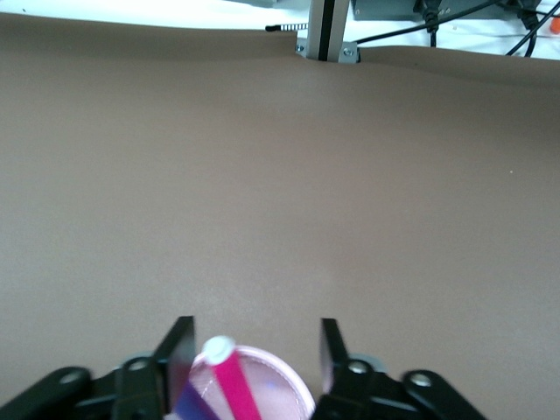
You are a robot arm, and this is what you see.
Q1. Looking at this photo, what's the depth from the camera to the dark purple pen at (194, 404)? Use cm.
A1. 18.5

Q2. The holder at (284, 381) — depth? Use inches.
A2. 7.5

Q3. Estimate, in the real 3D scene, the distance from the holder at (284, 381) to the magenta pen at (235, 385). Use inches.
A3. 1.2

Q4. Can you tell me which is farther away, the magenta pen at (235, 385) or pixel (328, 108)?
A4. pixel (328, 108)

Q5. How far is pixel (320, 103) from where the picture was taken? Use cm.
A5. 37.9

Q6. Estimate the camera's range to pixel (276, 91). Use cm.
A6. 38.6

